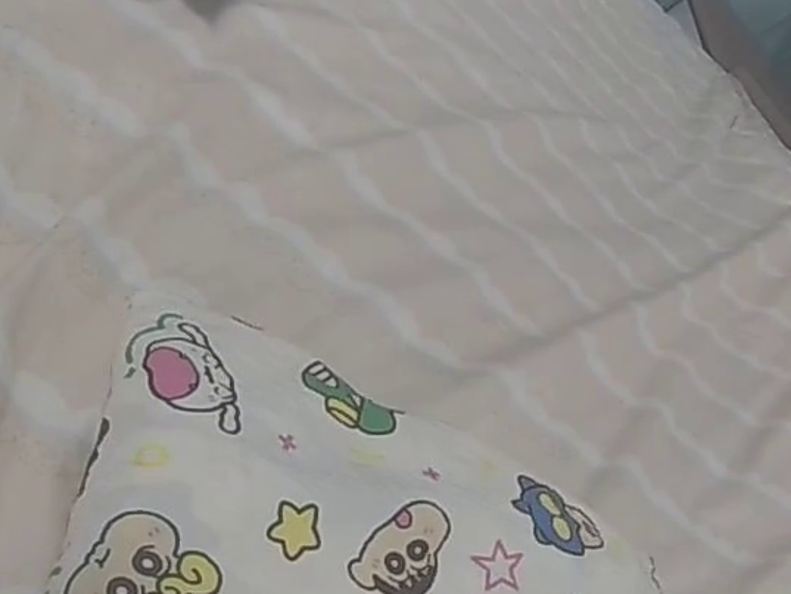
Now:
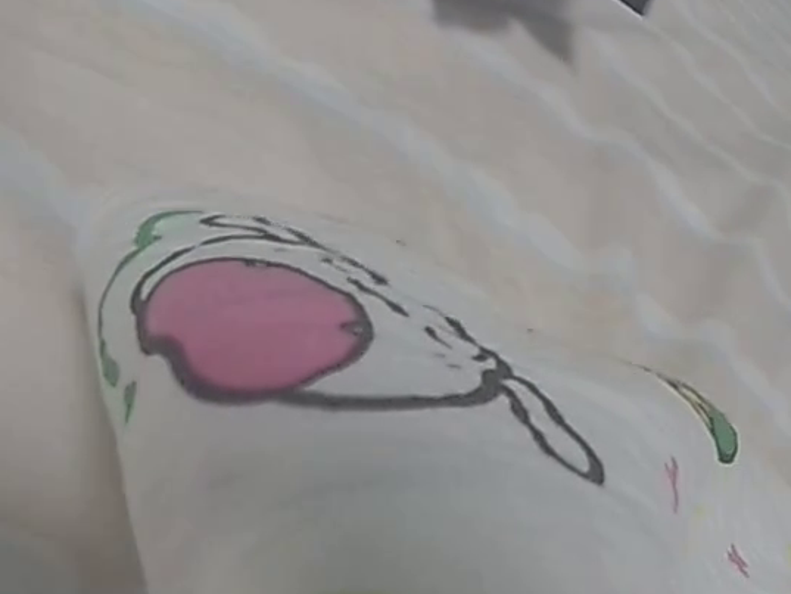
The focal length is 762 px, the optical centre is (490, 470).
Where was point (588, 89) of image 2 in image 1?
[225, 39]
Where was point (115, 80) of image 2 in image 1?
out of view
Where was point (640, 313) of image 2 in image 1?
[183, 168]
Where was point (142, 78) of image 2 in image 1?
out of view
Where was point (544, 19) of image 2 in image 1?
out of view
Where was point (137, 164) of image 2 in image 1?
out of view
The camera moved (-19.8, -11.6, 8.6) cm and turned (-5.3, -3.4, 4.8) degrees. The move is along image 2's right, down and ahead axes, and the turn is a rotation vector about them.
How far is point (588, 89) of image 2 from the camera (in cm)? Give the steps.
In image 1: (225, 39)
Lens distortion: too large to triangulate
Depth ≈ 30.0 cm
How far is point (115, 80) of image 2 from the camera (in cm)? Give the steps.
In image 1: out of view, so can't triangulate
Depth ≈ 15.5 cm
